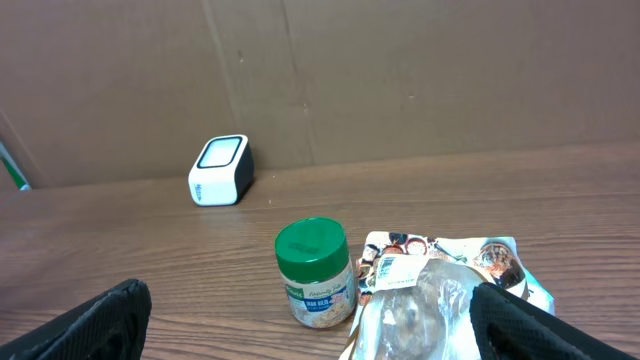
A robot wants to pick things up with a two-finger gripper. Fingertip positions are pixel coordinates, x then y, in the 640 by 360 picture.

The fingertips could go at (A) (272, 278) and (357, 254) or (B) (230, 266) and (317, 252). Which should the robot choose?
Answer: A

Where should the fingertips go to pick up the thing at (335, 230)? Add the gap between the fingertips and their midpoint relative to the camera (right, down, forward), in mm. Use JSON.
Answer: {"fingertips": [[270, 274], [359, 252]], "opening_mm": 86, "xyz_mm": [-2, 79, 303]}

